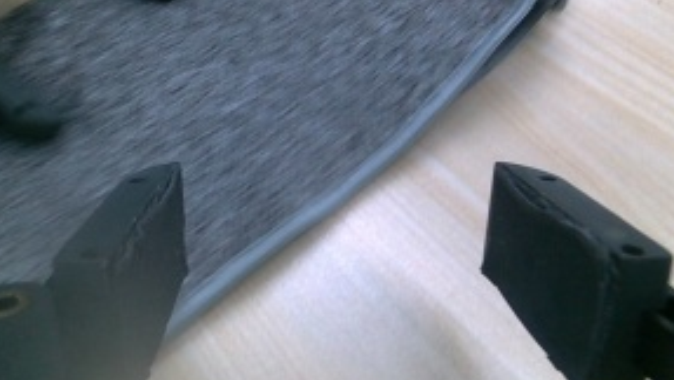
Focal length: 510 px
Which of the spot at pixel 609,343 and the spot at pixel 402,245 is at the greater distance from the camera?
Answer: The spot at pixel 402,245.
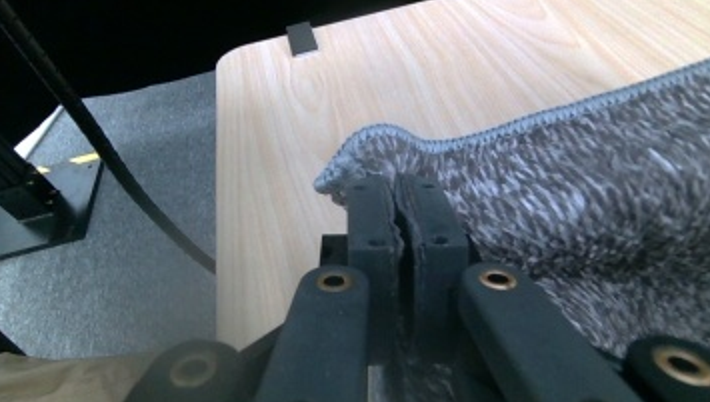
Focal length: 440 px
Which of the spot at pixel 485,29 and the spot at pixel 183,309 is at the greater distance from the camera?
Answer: The spot at pixel 183,309.
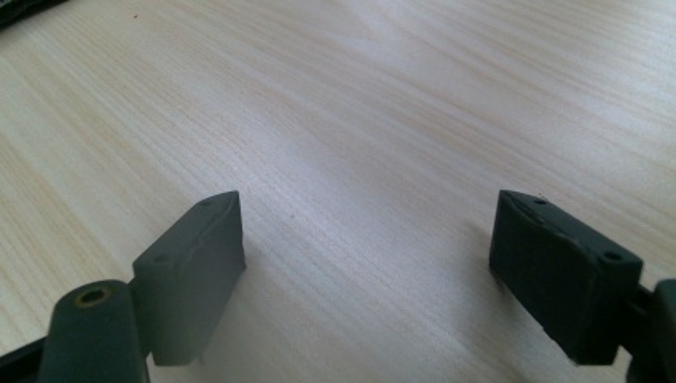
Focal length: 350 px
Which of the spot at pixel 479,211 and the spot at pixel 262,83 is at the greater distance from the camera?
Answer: The spot at pixel 262,83.
